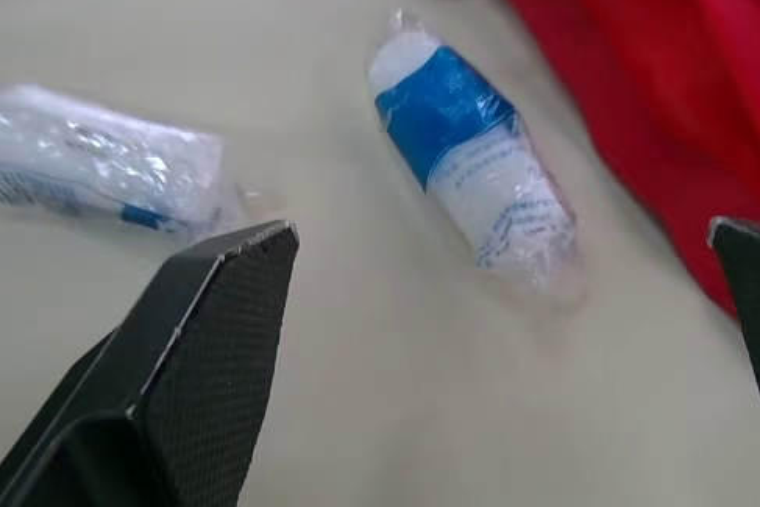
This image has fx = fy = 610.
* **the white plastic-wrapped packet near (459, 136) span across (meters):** 0.035
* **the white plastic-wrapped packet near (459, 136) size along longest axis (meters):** 0.104
